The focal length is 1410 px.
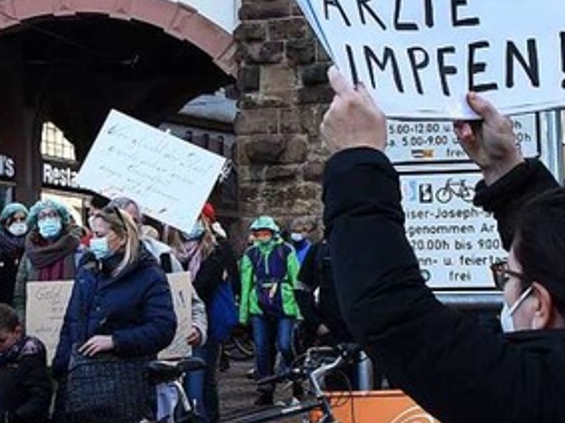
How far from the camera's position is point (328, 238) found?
2311 millimetres

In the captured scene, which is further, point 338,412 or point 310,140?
point 310,140

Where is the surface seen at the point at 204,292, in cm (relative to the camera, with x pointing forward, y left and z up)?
(1274, 70, -73)

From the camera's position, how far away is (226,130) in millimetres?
36687

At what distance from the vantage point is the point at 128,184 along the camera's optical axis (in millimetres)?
10219

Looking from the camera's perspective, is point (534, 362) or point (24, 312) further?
point (24, 312)

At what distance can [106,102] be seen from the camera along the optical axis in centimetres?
2833

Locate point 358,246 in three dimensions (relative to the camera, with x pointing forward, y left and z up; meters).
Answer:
(2.25, -0.12, -0.06)

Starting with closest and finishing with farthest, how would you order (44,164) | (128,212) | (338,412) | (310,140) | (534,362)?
(534,362)
(338,412)
(128,212)
(310,140)
(44,164)

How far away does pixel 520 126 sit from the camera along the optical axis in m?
7.78

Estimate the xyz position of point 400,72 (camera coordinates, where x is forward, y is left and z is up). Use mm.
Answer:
(4816, -393, 464)

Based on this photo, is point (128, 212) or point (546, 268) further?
point (128, 212)

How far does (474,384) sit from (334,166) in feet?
1.43

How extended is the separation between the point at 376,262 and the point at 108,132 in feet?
27.1

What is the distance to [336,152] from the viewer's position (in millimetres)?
2385

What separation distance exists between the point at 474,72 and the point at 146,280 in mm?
2706

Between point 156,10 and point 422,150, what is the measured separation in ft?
43.6

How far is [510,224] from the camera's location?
295 cm

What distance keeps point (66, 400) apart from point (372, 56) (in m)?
2.82

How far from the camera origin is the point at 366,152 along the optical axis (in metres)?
2.35

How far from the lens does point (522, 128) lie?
7802mm

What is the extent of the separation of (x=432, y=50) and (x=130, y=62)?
2266 cm

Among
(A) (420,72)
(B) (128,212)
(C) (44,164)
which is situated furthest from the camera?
(C) (44,164)
